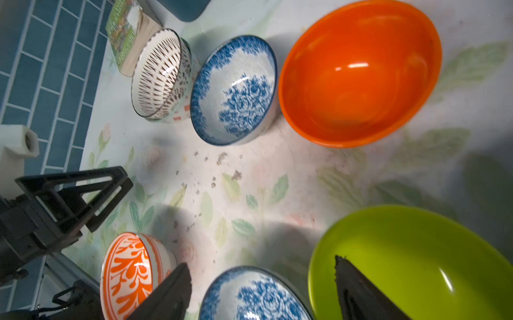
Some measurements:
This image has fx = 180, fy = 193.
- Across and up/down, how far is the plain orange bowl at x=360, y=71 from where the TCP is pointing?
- Just 97 millimeters to the right and 86 millimeters up.
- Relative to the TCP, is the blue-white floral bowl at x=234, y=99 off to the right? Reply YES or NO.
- NO
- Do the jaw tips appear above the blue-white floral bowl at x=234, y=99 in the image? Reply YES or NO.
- NO.
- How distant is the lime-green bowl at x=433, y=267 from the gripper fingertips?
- I estimate 148 millimeters.
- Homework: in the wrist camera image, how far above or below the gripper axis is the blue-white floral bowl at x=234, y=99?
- Offset is 53 millimeters up.
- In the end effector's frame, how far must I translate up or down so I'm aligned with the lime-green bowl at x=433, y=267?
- The up/down offset of the lime-green bowl at x=433, y=267 from the tool axis, in gripper coordinates, is 43 millimeters down.
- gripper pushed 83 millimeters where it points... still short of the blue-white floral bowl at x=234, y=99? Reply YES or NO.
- YES
